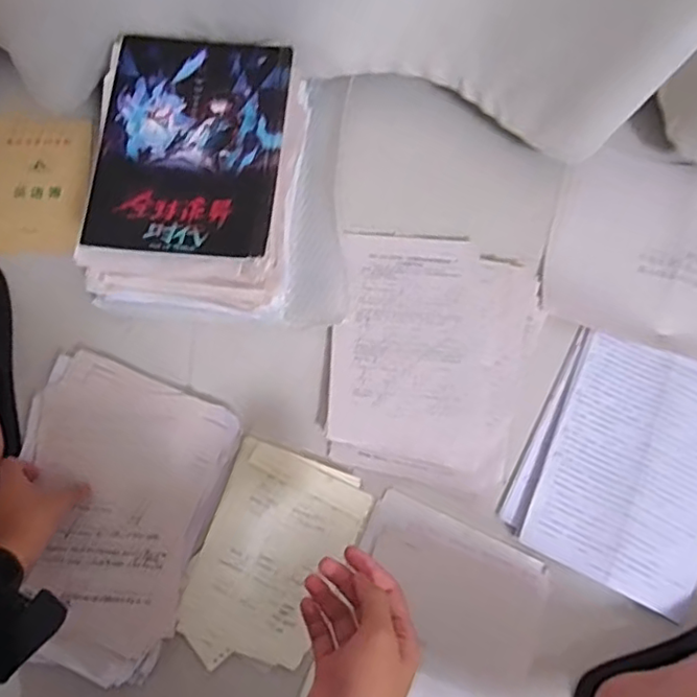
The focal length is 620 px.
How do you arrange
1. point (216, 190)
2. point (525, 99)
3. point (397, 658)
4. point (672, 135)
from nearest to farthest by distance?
point (397, 658) < point (216, 190) < point (525, 99) < point (672, 135)

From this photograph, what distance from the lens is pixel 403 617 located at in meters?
0.496

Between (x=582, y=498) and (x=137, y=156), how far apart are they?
618mm

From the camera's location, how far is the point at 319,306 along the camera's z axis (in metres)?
0.744

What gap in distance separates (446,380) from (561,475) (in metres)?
0.164

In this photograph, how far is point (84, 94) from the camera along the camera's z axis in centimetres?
72.4

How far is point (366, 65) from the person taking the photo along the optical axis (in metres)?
0.763

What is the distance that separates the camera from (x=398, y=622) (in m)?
0.489

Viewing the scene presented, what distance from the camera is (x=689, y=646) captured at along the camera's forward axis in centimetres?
70.9

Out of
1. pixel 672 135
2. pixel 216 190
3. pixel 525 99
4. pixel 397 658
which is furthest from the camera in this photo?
pixel 672 135

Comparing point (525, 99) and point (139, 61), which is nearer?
point (139, 61)

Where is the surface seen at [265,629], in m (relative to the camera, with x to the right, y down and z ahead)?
(-0.092, 0.303, 0.691)

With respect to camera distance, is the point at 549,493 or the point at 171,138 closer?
the point at 171,138

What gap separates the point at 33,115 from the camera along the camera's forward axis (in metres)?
0.748

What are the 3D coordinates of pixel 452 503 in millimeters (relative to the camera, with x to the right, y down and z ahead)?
(116, 174, 739)

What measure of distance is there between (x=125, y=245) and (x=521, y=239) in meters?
0.498

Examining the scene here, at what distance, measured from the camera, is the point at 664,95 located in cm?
78.5

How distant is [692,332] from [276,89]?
1.935 ft

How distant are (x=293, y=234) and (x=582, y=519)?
470 millimetres

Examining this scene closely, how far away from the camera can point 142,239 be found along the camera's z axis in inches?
24.17

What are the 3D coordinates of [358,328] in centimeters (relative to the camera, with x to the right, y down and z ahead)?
(1.0, -2.6, 75.5)

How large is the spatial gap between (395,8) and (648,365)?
20.33 inches

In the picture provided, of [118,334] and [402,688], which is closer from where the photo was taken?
[402,688]
